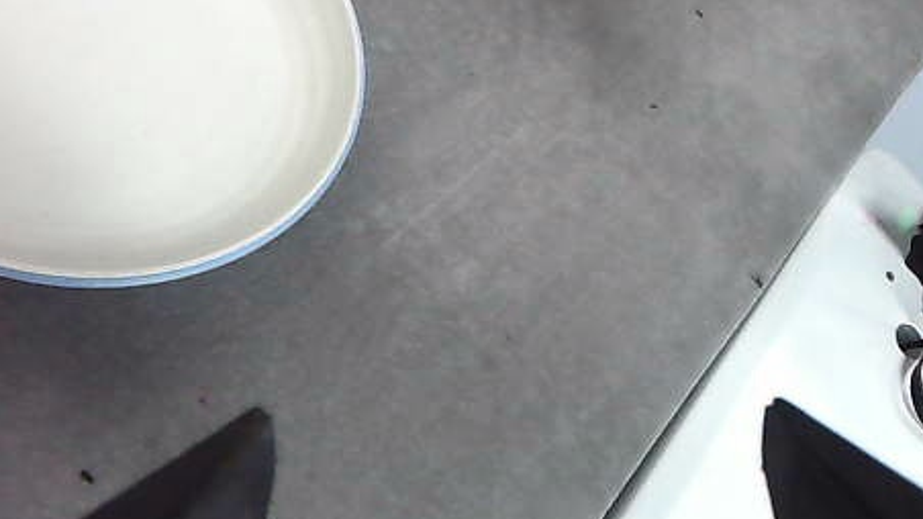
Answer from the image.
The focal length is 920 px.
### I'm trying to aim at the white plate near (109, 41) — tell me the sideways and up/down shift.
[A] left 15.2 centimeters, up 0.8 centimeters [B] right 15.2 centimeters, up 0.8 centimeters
A

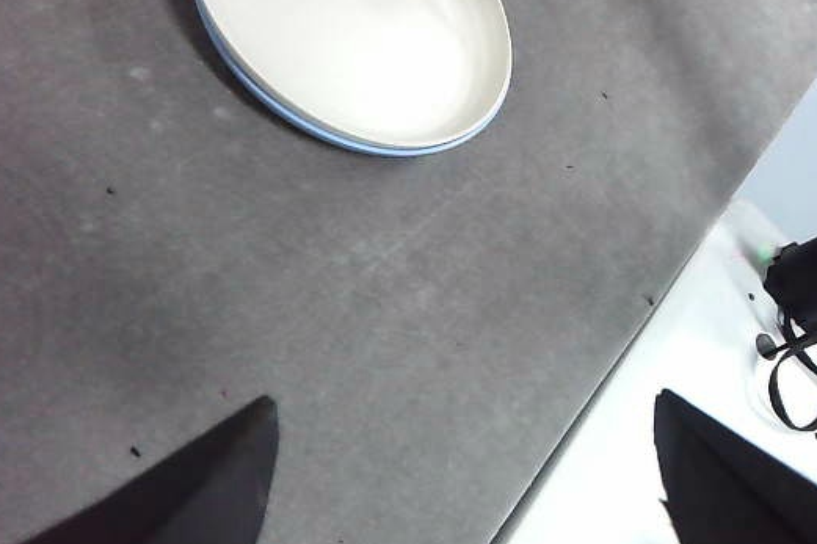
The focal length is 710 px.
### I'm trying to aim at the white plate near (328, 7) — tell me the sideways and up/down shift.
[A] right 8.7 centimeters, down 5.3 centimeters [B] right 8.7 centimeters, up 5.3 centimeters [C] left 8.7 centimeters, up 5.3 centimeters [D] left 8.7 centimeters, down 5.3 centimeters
C

